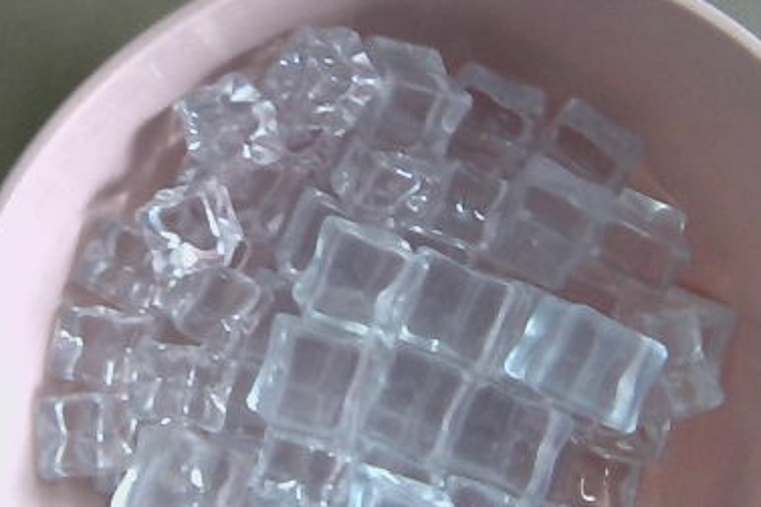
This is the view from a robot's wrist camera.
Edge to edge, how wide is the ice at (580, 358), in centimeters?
3.1 cm
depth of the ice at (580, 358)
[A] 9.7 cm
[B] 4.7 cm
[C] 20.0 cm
C
